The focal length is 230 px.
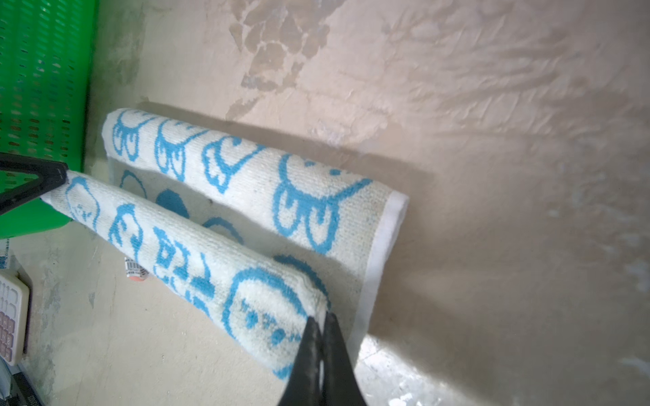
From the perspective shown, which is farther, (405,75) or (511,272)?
(405,75)

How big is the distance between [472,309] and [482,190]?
4.8 centimetres

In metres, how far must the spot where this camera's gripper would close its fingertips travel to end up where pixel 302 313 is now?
0.01

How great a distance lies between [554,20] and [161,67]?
0.28m

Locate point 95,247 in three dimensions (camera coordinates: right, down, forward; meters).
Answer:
(-0.260, 0.052, 0.263)

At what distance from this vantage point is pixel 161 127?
0.550 feet

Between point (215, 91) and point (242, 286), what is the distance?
144 millimetres

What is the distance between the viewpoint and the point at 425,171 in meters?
0.11

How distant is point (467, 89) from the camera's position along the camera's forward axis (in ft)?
0.33

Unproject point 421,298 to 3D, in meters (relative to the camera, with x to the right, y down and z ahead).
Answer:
(0.047, 0.043, 0.106)

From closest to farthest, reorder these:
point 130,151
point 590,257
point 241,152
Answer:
point 590,257
point 241,152
point 130,151

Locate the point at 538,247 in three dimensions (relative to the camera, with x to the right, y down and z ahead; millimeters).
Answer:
(84, 17, 88)

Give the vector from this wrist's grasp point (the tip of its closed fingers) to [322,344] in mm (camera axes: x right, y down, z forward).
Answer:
(2, -5, -18)

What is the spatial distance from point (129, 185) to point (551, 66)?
280 mm

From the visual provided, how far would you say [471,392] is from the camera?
0.315 ft

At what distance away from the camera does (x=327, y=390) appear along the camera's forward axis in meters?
0.06

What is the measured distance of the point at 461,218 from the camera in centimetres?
10.0

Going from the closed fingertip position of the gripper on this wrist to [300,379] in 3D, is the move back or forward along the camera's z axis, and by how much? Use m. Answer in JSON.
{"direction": "back", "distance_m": 0.032}

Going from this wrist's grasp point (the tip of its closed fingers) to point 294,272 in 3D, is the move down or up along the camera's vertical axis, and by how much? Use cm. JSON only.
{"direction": "up", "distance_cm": 1.9}

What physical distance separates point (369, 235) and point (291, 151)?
7.4cm

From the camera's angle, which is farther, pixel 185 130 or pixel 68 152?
pixel 68 152

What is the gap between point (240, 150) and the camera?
133 millimetres

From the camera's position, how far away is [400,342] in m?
0.11

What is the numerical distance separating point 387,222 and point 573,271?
68mm

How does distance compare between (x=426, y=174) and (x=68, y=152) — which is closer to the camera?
(x=426, y=174)

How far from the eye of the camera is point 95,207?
174 mm

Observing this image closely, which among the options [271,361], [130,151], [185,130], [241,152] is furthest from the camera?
[130,151]
